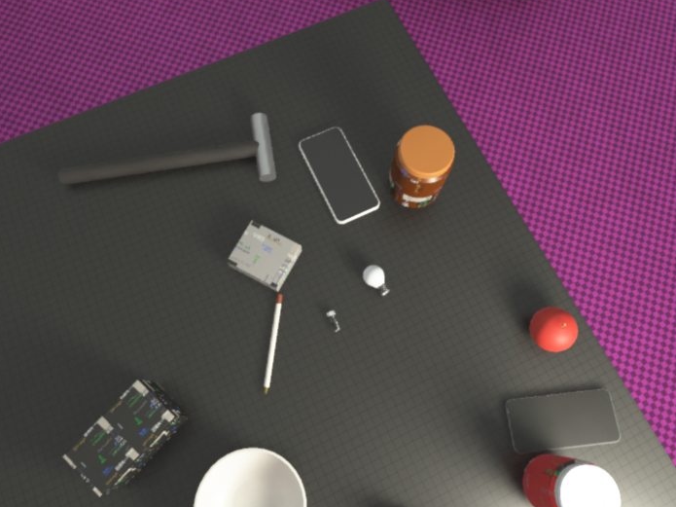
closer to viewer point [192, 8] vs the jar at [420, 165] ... the jar at [420, 165]
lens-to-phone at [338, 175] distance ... 838 millimetres
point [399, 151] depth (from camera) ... 730 millimetres
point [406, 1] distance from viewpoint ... 2020 millimetres
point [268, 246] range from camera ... 780 millimetres
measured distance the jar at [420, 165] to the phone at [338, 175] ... 161 millimetres
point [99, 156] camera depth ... 848 millimetres
